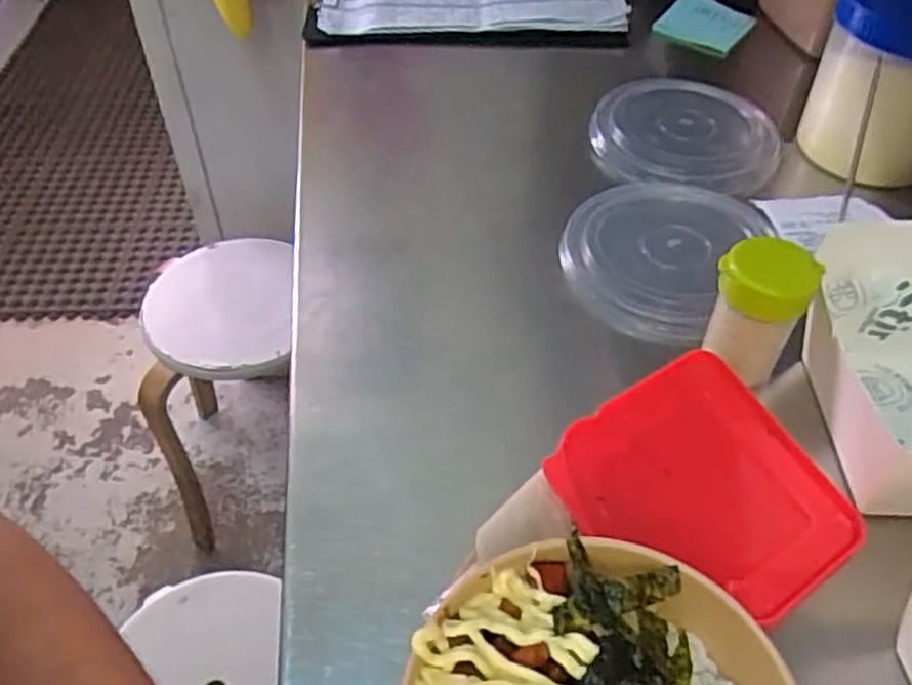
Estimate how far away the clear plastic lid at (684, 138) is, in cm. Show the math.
Edges: (589, 122), (781, 149)
Physical span ≈ 15.5 cm
Span in pixels = √((781 − 589)² + (149 − 122)²) = 194 px
Focal length ≈ 780 px
Distance = focal length × physical span / span in pixels = 780 × 15.5 / 194 = 62.3 cm
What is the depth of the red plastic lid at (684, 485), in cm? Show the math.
Edges: (609, 399), (795, 607)
Physical span ≈ 13.7 cm
Span in pixels = √((795 − 609)² + (607 − 399)²) = 279 px
Distance = focal length × physical span / span in pixels = 780 × 13.7 / 279 = 38.3 cm
